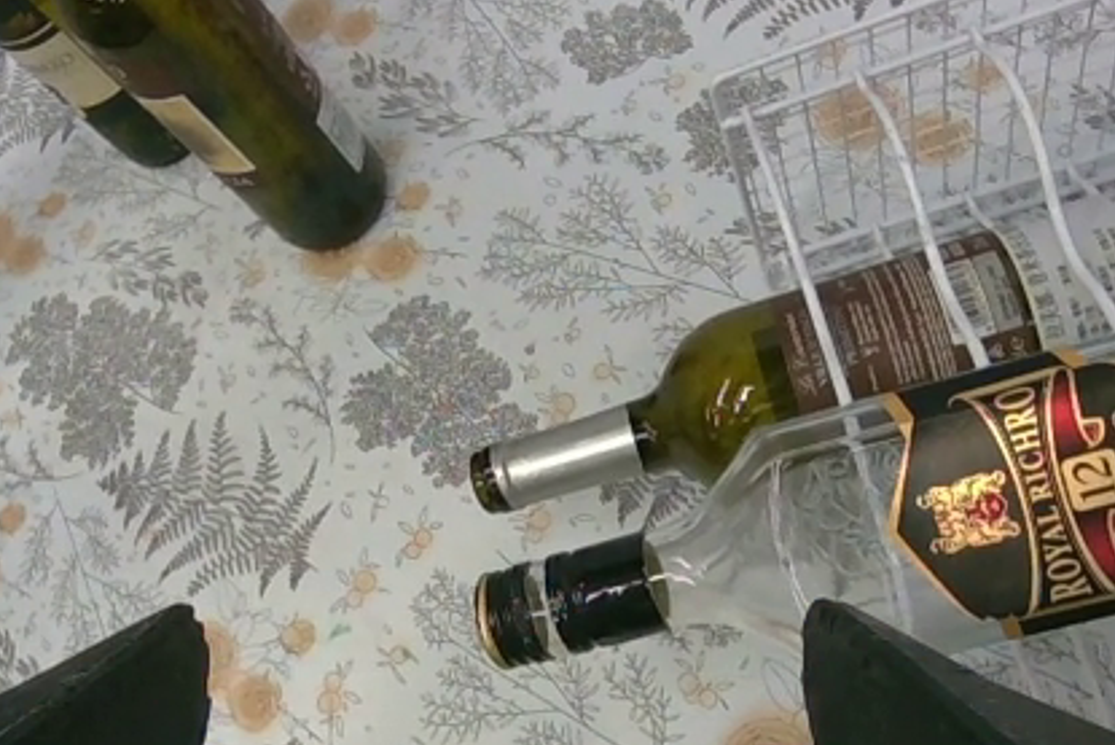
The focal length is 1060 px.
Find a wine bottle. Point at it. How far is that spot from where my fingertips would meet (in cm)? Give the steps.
Where the fingertips would meet: pixel (500, 633), depth ~ 14.9 cm
Wine bottle: pixel (1043, 490), depth ~ 23.9 cm
Ahead = object depth - fingertip depth = 23.9 - 14.9 = 9.0 cm
Right of the fingertips ~ 12.3 cm
Down from the fingertips ~ -2.0 cm
Straight-line distance = sqrt(ahead**2 + right**2 + down**2) = sqrt(9.0**2 + 12.3**2 + (-2.0)**2) = 15.4 cm
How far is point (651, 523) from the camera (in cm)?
48.5
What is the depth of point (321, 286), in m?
0.60
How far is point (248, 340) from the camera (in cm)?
60.4
